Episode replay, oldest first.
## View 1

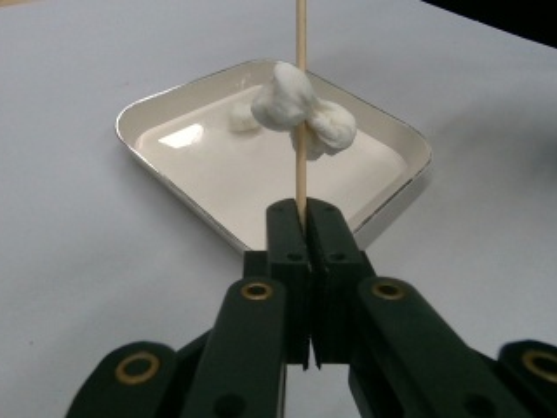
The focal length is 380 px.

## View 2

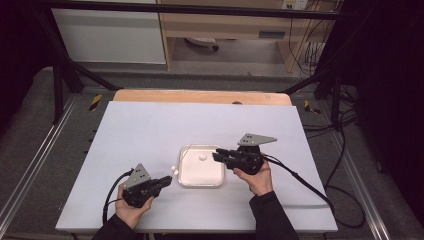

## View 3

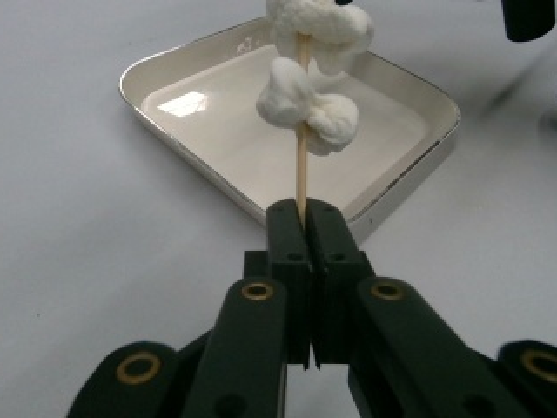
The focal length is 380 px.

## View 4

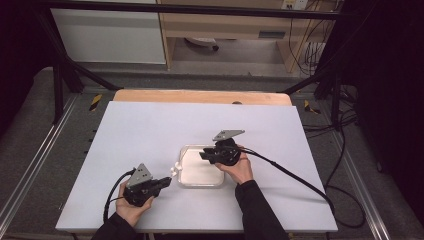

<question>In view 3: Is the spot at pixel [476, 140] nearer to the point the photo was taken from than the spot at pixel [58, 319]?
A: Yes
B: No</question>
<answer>B</answer>
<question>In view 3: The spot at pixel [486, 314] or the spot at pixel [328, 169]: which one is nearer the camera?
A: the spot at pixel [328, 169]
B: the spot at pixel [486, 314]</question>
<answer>B</answer>
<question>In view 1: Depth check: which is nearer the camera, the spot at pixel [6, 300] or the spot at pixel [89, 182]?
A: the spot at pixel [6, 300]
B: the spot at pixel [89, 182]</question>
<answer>A</answer>
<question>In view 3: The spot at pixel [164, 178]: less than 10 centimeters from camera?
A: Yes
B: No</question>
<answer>B</answer>
